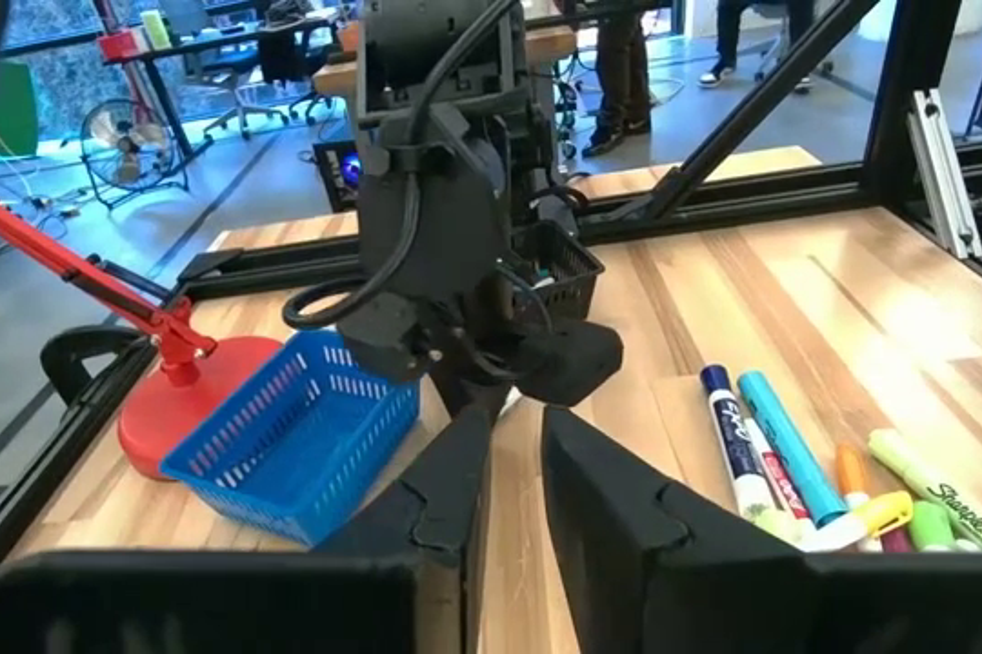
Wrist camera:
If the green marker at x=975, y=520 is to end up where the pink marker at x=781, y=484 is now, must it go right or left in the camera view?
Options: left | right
left
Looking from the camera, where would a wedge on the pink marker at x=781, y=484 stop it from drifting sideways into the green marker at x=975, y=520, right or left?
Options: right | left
right
